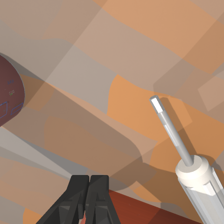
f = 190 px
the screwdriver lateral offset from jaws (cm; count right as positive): 7
